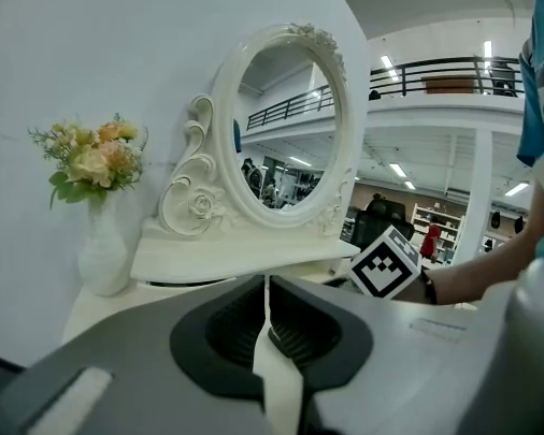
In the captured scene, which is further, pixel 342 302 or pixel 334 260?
pixel 334 260

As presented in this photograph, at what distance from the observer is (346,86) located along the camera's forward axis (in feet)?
1.56

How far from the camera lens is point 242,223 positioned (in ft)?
1.40

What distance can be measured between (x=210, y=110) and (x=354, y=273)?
0.38 meters

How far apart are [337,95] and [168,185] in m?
0.66

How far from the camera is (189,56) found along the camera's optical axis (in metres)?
0.23

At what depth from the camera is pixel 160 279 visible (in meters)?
0.22

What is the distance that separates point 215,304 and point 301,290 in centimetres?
4.5

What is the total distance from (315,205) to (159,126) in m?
0.52

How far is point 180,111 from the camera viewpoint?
0.28 metres

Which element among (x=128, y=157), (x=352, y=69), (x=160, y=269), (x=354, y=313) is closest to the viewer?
(x=354, y=313)

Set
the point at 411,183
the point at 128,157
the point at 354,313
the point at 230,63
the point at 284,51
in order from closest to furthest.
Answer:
the point at 354,313
the point at 128,157
the point at 230,63
the point at 284,51
the point at 411,183

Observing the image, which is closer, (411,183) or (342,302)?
(342,302)

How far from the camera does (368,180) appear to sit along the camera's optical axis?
4725 mm

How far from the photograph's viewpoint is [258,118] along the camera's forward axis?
0.39 meters

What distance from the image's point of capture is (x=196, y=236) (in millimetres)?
360

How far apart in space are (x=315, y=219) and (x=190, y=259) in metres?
0.45

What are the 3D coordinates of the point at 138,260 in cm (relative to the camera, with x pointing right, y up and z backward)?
(-23.1, -8.1, -23.1)

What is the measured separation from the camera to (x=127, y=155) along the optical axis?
0.19m

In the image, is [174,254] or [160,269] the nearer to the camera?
[160,269]

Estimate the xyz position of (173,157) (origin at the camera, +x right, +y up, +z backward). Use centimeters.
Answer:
(-21.5, 12.8, -30.4)

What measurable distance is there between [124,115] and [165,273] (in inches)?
12.61

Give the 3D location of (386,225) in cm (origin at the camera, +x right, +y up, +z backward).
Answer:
(96.3, -8.1, -122.0)
